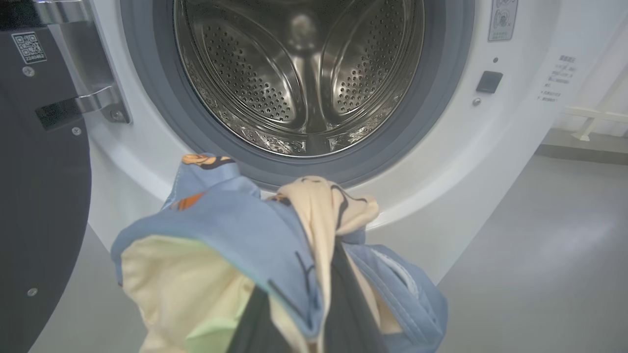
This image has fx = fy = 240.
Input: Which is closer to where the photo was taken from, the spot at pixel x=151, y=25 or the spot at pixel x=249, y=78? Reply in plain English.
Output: The spot at pixel x=151, y=25, by the look of it.
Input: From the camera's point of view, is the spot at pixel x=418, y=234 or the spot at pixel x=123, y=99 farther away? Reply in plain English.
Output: The spot at pixel x=418, y=234 sits farther back.
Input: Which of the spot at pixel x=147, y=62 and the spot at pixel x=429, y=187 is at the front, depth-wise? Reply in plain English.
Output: Going with the spot at pixel x=147, y=62.
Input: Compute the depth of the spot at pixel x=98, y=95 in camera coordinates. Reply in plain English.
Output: I'd say 0.213 m.
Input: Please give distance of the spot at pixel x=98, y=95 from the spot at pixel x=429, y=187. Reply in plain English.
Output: They're about 0.375 m apart.
